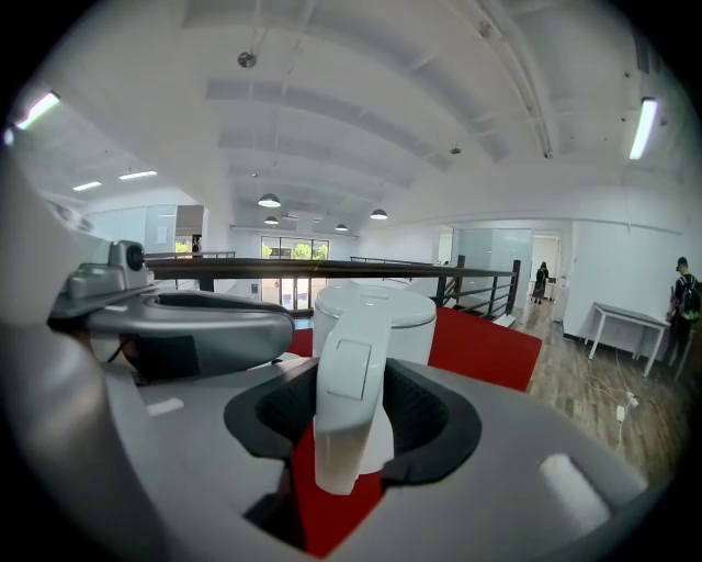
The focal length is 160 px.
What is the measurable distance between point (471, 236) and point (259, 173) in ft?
23.65

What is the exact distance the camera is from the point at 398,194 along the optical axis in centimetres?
540.2

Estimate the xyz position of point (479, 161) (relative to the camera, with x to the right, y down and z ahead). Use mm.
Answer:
(2935, -2729, 2822)

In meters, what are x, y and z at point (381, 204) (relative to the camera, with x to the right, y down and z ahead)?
(1.083, -2.975, 6.283)

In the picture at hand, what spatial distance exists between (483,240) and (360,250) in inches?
201.78

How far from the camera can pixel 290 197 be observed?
225.44 inches

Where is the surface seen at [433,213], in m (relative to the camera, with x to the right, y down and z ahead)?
(2.312, -1.894, 4.358)

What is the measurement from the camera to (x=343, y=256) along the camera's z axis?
8.19m

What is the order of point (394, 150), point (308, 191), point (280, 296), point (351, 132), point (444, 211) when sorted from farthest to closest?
point (280, 296), point (308, 191), point (444, 211), point (394, 150), point (351, 132)

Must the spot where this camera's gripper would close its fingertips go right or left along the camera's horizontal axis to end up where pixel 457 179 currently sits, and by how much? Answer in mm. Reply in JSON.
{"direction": "right", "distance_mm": 2700}

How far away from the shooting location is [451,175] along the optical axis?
362.4 cm

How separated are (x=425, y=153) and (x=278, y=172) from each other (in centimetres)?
419.8

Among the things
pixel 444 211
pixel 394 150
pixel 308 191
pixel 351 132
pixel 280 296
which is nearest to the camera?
pixel 351 132

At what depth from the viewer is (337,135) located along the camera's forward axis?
2.94m

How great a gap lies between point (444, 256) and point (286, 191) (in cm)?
622.6

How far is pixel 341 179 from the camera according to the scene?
194.16 inches

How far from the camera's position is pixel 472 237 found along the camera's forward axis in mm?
4874

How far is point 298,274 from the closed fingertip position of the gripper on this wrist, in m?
0.63

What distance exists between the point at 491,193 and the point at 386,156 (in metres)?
2.70

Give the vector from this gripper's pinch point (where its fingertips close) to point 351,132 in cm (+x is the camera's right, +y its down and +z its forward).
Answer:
(-5.0, -313.8, 270.8)

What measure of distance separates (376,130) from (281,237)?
18.406 feet

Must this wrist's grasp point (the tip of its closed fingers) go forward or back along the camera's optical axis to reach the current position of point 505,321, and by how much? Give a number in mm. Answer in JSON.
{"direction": "forward", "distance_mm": 2224}

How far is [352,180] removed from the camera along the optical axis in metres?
4.97

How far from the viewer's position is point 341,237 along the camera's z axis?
7791mm

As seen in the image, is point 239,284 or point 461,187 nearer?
point 461,187

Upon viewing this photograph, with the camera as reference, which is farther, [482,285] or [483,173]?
[482,285]
